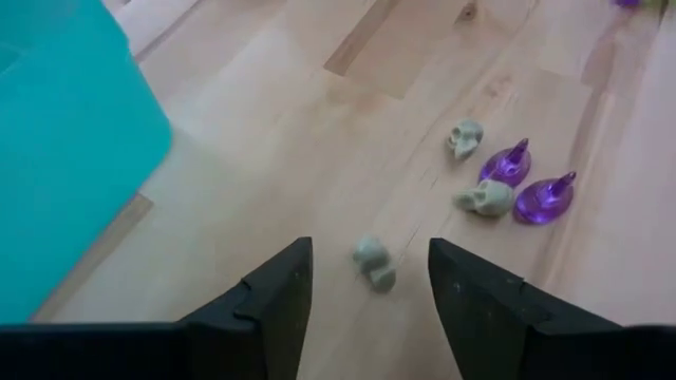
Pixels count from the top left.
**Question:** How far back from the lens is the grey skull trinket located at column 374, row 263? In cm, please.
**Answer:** 12.4cm

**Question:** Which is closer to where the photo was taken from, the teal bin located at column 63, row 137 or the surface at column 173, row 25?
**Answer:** the teal bin located at column 63, row 137

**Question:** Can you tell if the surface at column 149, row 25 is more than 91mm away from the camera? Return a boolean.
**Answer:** true

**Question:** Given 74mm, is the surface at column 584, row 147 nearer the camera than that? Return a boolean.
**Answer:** false

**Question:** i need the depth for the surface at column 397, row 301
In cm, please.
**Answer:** 11.8cm

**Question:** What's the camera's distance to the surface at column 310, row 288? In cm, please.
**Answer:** 9.7cm

